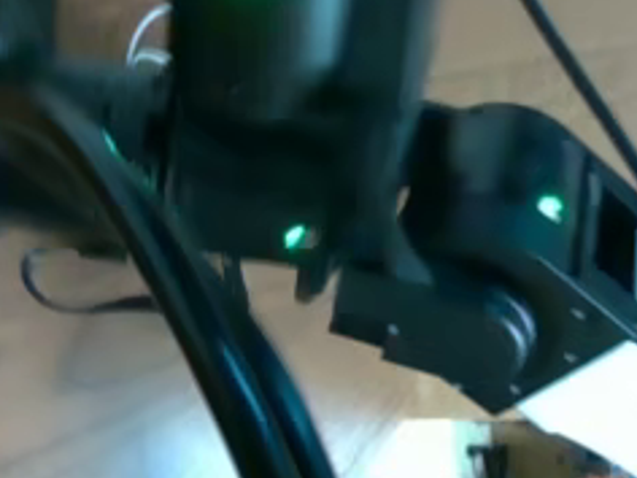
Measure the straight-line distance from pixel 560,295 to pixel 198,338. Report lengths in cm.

~16.4 centimetres.

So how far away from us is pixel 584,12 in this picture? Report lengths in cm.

~91.8 centimetres.

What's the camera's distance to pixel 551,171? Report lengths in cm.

~24.4 centimetres.

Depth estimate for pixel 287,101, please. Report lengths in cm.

~21.2 centimetres.

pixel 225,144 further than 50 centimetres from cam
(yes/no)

No.

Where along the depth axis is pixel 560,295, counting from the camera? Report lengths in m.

~0.225 metres.

